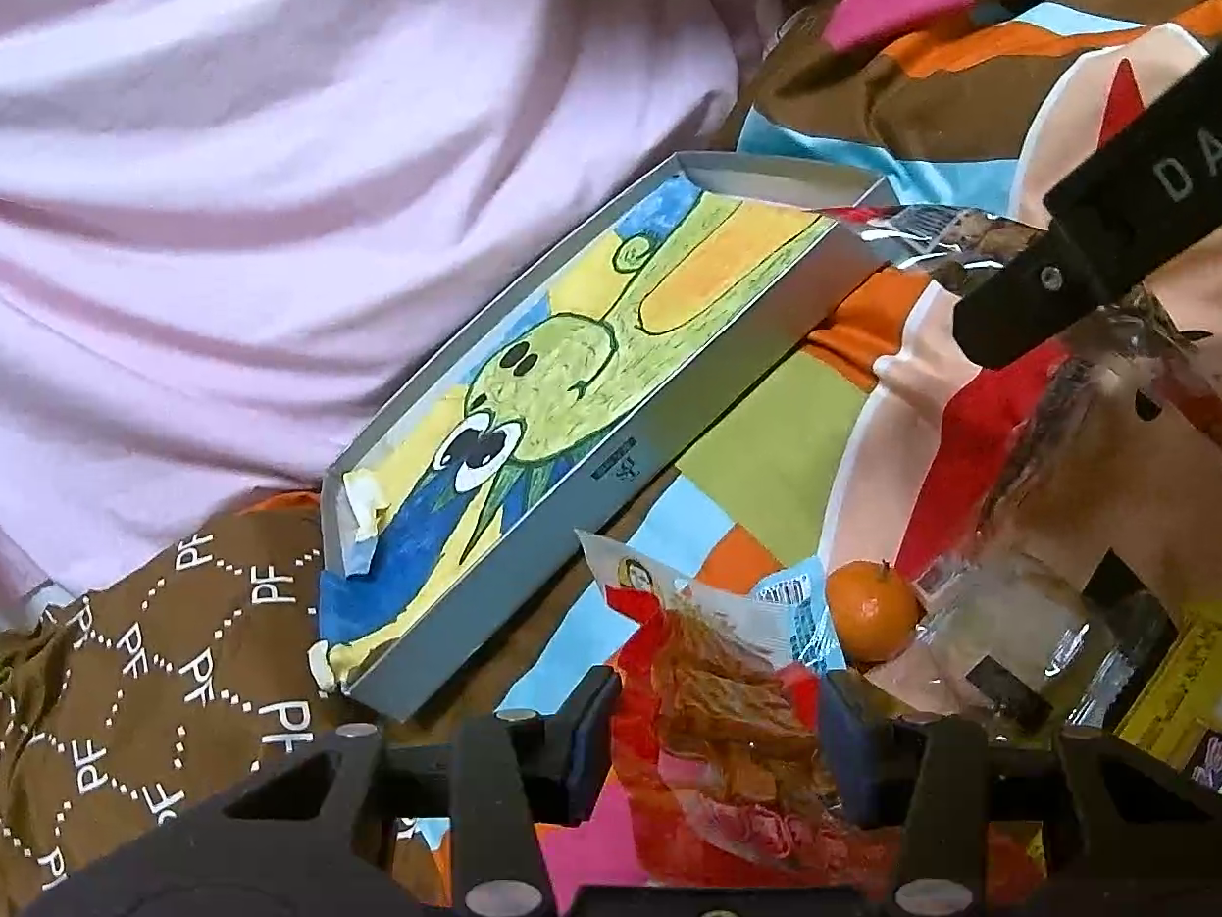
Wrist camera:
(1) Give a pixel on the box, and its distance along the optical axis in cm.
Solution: [555, 383], 43cm
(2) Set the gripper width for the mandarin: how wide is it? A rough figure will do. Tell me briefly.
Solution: Roughly 3cm.
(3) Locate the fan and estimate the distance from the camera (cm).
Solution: This photo doesn't show any fan.
